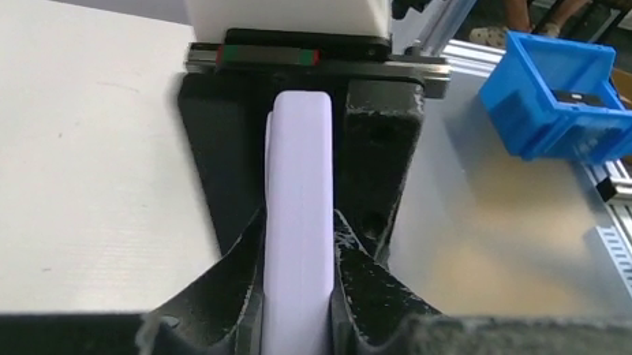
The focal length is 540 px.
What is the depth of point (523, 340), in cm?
3.3
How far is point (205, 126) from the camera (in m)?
0.160
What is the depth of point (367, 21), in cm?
15.7
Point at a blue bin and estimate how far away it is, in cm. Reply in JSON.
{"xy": [550, 98], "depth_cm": 69.9}
